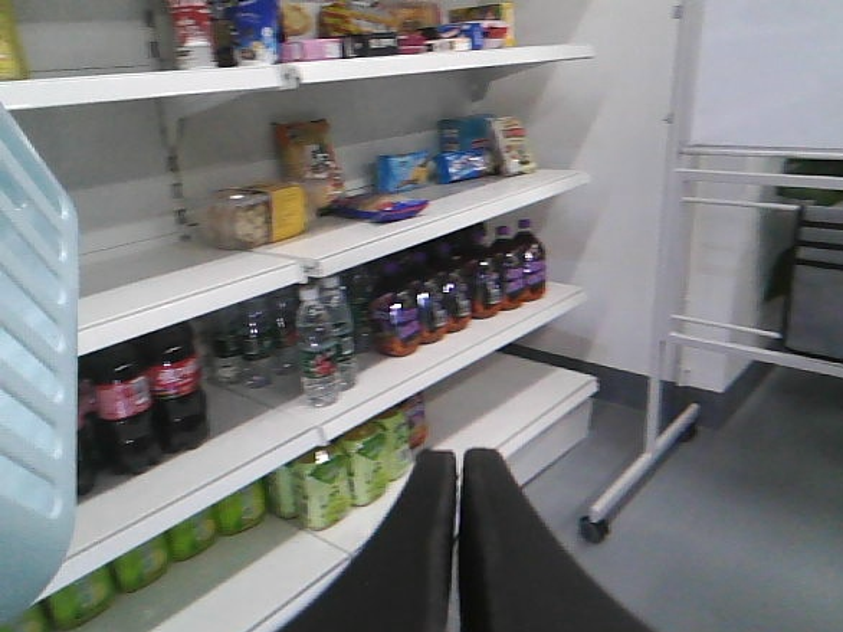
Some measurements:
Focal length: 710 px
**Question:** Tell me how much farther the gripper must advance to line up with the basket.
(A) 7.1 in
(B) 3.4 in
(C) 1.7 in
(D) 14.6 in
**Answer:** B

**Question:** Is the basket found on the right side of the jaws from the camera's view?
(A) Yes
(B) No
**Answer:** B

